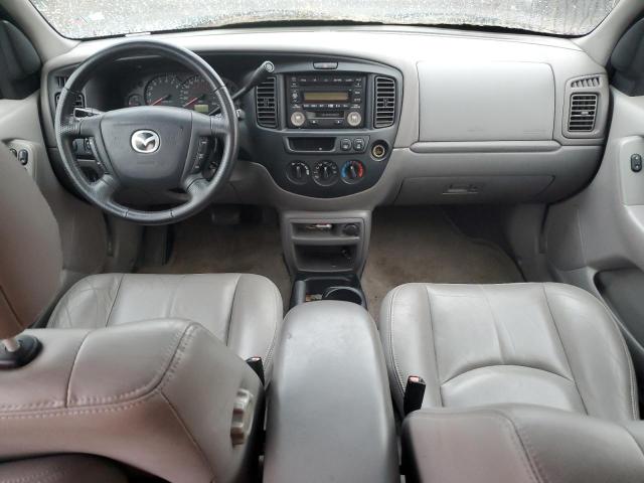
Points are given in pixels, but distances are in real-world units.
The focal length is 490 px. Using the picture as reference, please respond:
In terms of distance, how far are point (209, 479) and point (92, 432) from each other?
0.15 metres

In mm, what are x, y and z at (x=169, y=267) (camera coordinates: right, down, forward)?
(-733, 123, 2350)

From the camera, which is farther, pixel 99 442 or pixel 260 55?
pixel 260 55

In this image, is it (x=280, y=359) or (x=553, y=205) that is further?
(x=553, y=205)

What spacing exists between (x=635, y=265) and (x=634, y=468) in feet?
4.11

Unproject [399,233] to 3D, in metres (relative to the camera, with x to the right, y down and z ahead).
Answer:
(0.39, -0.04, 2.46)

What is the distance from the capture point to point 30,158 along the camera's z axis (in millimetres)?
1618

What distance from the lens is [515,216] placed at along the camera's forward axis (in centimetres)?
225

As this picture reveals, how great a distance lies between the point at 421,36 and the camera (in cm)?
175

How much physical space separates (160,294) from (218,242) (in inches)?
37.3

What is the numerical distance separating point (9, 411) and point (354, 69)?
1397mm

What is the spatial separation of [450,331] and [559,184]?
883 mm

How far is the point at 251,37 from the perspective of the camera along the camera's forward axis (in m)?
1.66

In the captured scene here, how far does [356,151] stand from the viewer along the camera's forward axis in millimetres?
1718

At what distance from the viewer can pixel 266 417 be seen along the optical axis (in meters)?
0.82

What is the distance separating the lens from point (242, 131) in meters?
1.73

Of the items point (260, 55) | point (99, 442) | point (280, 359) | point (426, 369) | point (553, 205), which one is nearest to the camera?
point (99, 442)

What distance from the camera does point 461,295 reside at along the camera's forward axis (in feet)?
4.86

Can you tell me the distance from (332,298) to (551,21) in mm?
1299

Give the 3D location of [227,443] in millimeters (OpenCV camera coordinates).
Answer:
(-120, 257, 622)

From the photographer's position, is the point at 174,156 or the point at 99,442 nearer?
the point at 99,442

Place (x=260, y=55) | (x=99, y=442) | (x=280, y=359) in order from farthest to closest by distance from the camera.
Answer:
1. (x=260, y=55)
2. (x=280, y=359)
3. (x=99, y=442)

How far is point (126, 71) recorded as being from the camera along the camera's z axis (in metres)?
1.71
